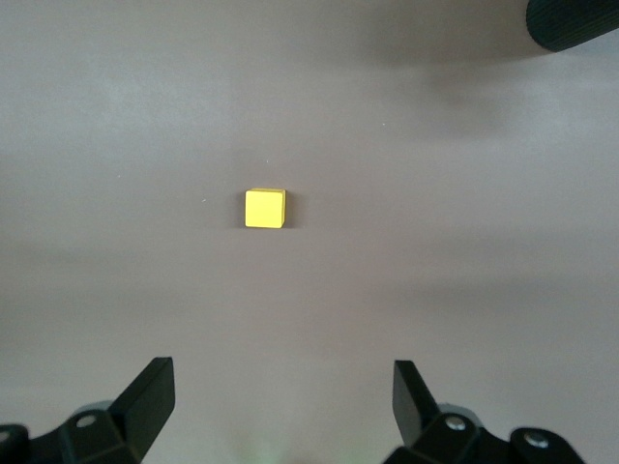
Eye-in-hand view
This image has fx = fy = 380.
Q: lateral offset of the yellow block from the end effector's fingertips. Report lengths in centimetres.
4.9 cm left
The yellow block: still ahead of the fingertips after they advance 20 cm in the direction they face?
yes
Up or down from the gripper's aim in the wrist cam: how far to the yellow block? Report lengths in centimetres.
6.0 cm up
